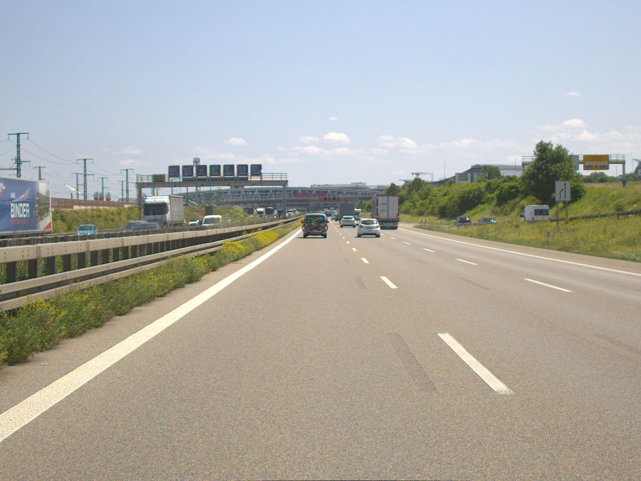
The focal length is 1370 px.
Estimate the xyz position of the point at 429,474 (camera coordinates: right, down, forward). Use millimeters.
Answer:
(652, 1391, 8207)

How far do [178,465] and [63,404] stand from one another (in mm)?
3003

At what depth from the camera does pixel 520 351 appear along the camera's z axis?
1577cm

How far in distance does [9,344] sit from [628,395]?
554 cm

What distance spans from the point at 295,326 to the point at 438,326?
1.99m

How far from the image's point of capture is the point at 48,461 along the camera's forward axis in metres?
8.61

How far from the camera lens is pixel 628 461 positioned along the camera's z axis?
8.64 m

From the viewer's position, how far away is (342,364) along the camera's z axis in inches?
564

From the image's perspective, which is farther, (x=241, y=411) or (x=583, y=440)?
(x=241, y=411)

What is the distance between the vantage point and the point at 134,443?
9308 mm

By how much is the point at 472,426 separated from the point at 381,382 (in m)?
2.74

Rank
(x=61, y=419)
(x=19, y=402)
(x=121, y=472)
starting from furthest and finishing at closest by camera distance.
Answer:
(x=19, y=402) → (x=61, y=419) → (x=121, y=472)

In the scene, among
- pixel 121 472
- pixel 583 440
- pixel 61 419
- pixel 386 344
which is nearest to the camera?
pixel 121 472

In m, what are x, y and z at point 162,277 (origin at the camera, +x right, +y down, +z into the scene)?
(-2.95, 0.68, 25.67)

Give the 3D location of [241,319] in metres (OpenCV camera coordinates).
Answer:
(-1.17, 1.16, 20.45)

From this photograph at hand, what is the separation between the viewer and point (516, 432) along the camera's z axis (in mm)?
9800

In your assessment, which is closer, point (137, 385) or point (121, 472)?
point (121, 472)

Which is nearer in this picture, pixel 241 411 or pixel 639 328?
pixel 241 411

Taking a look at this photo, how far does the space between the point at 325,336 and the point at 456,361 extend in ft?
10.7

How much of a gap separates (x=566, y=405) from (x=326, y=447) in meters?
2.84

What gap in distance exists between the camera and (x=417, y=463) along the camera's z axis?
8524 millimetres

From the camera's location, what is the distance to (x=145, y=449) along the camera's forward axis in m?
9.06

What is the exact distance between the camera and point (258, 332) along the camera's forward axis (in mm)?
18144
